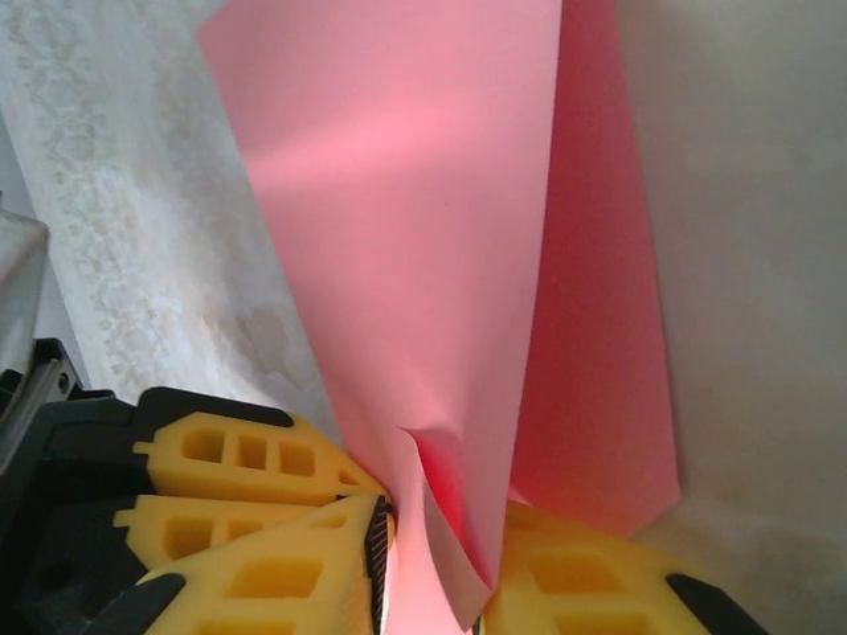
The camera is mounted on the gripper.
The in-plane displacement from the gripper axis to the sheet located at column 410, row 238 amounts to 0.3 centimeters left and 4.3 centimeters up.
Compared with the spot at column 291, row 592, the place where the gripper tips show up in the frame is higher.
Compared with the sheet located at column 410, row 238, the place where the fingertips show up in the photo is lower.
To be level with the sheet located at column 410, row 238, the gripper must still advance 3.0 centimeters.
